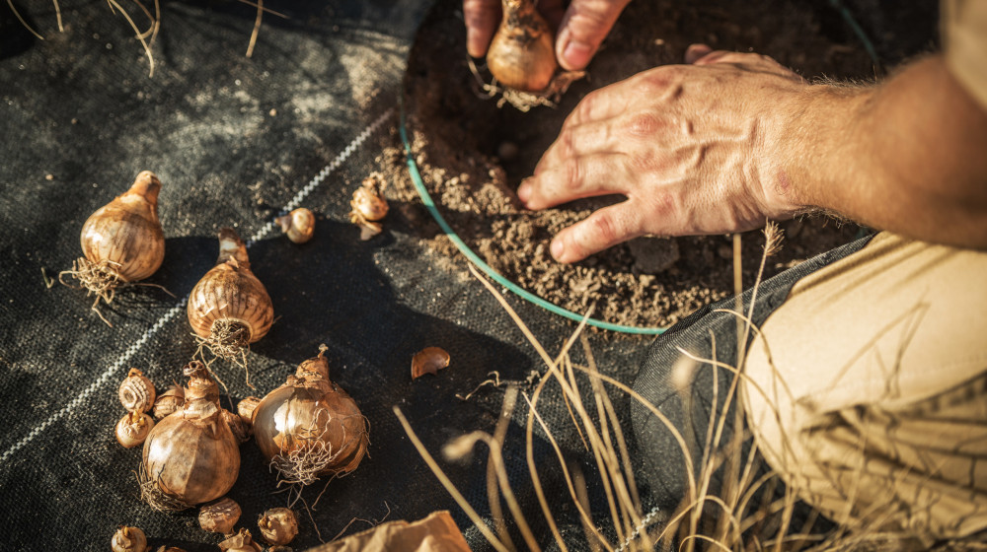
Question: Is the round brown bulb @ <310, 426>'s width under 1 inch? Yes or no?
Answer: No.

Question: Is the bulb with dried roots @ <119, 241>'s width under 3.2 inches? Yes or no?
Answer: Yes.

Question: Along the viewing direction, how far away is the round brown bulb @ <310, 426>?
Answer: 11.9 inches.

